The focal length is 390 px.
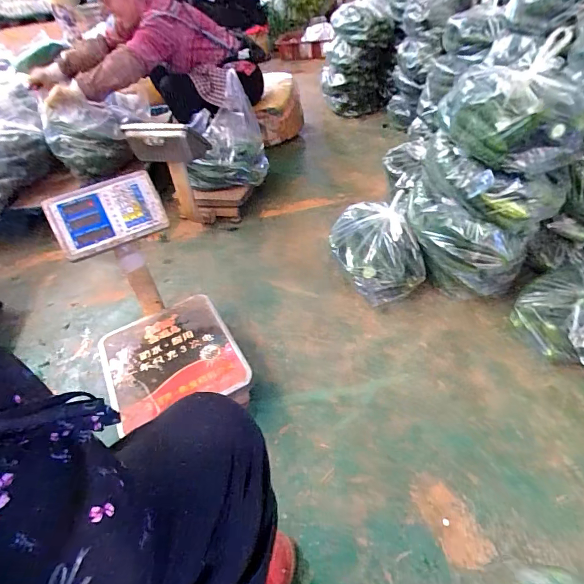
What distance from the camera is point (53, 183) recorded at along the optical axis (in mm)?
1360

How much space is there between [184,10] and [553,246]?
4.315 ft

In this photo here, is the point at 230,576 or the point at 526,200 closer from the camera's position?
the point at 230,576

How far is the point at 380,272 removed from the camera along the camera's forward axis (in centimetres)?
101.5

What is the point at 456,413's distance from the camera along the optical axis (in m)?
0.84

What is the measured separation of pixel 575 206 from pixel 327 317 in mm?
665

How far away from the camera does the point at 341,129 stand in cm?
197.0

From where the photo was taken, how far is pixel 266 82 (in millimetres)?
1681

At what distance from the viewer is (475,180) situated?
2.874ft

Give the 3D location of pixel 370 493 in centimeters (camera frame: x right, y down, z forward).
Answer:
(15.2, 38.9, 74.5)

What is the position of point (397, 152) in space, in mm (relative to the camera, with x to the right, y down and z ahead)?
(371, -494, 1365)

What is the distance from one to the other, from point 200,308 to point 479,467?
717mm

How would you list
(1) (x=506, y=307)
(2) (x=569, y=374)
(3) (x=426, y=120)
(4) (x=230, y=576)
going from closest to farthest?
(4) (x=230, y=576)
(2) (x=569, y=374)
(1) (x=506, y=307)
(3) (x=426, y=120)

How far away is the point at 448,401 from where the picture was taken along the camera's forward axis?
0.87 metres

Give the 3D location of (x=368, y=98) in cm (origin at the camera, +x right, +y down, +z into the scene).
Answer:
(38.9, -98.3, 196.4)

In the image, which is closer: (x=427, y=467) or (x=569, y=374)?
(x=427, y=467)

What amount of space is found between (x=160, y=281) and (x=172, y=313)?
26.8cm

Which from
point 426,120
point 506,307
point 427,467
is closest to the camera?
point 427,467

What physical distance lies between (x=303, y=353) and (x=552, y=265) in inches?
28.16

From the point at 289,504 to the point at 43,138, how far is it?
1.44 meters

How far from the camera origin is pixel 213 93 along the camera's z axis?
1.39m

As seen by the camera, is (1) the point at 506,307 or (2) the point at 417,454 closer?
(2) the point at 417,454

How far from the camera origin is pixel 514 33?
3.651ft
